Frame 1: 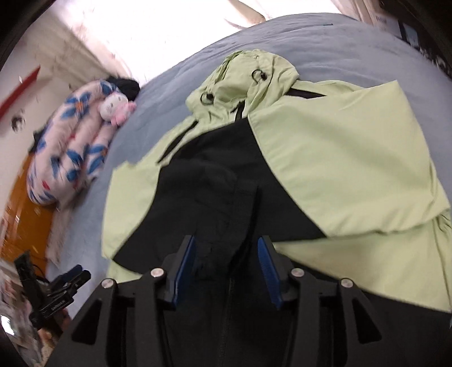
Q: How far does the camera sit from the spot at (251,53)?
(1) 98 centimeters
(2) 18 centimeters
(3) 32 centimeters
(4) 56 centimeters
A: (3)
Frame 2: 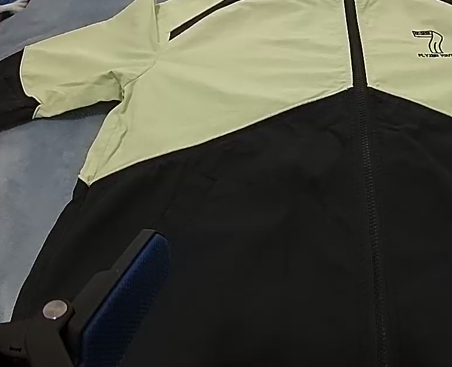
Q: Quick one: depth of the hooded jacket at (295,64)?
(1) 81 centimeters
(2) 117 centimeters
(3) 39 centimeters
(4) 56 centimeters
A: (3)
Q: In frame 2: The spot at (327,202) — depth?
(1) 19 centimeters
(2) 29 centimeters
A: (2)
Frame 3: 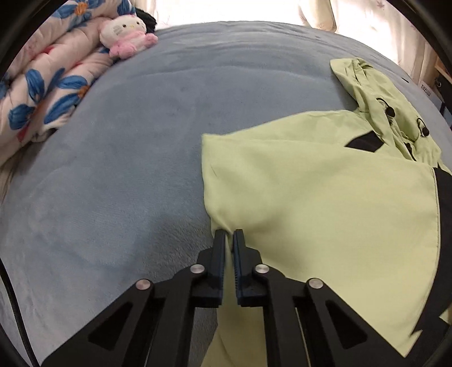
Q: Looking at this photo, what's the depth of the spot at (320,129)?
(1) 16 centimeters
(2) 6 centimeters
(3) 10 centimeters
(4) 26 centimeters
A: (1)
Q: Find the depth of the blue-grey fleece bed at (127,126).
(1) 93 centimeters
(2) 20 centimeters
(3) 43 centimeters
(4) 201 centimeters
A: (2)
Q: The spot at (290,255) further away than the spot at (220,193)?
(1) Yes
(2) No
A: (2)
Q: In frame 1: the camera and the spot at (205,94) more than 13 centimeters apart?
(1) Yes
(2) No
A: (1)
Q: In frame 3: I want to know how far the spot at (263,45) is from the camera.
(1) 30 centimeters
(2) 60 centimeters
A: (1)
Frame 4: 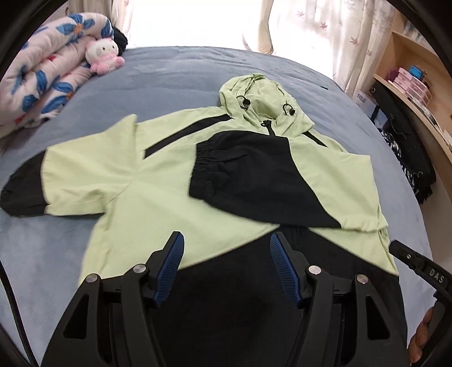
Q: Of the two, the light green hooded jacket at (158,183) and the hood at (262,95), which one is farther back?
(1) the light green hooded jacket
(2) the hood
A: (2)
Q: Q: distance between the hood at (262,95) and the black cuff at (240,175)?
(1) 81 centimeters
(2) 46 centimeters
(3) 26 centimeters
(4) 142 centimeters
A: (3)
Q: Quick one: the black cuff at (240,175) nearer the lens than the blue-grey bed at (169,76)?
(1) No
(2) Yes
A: (2)
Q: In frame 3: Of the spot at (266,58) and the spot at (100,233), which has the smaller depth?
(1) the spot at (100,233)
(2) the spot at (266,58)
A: (1)
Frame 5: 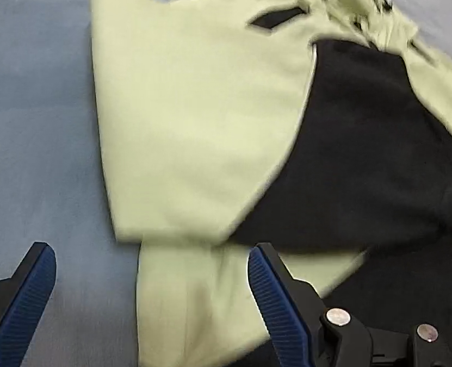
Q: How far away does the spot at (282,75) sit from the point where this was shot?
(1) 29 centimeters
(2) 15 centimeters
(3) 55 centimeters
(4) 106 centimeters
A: (1)
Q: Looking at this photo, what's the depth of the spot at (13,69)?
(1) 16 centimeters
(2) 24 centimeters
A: (2)
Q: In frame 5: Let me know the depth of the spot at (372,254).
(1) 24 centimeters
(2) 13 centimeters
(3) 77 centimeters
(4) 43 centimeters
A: (1)
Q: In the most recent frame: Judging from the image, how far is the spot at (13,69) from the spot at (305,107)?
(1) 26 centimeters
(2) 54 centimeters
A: (1)
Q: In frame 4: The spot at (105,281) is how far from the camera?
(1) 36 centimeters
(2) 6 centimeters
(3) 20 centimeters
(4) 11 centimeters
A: (2)
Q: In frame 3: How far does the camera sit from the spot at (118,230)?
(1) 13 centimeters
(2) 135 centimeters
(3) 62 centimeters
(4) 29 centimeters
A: (1)
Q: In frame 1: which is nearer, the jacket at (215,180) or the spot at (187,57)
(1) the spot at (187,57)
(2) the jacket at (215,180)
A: (2)
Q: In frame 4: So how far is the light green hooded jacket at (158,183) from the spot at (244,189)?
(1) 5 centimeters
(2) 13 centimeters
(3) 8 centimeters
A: (2)
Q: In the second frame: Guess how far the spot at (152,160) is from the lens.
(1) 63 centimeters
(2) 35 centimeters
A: (2)
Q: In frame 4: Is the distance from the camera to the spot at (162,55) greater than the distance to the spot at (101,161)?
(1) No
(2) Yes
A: (2)
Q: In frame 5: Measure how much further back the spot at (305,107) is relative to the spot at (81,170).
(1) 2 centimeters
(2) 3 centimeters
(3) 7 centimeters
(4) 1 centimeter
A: (3)
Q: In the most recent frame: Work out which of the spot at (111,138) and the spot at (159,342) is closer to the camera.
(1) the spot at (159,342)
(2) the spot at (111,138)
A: (1)
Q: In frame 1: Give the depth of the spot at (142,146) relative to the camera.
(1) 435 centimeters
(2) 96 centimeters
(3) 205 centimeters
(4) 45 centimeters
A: (4)
